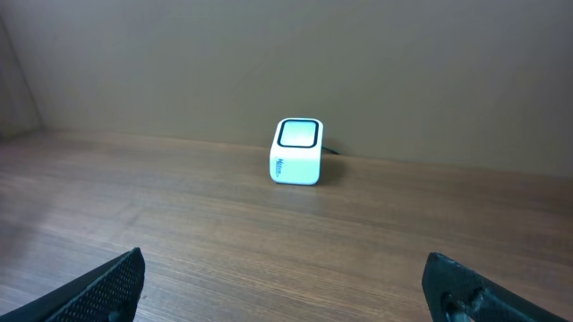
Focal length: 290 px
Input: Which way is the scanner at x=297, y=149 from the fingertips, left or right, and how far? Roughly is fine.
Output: Right 2 centimeters
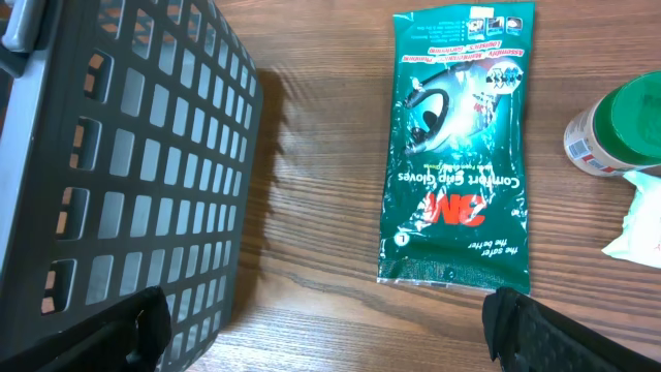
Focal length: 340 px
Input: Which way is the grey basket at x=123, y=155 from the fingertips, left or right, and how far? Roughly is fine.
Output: Left 12 centimeters
